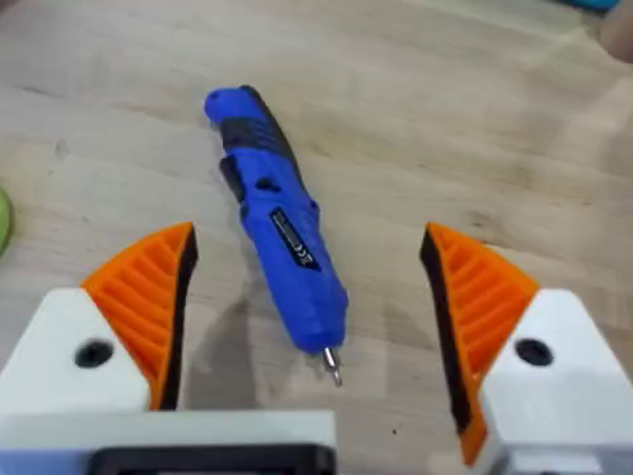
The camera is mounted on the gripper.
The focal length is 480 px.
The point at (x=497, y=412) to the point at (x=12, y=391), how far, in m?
0.108m
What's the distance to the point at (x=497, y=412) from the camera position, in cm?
10.8cm
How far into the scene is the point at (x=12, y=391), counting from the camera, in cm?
10.7cm
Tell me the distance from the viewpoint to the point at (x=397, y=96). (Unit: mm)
268mm
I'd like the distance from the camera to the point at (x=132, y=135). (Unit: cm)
23.0cm
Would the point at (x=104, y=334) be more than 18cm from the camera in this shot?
no
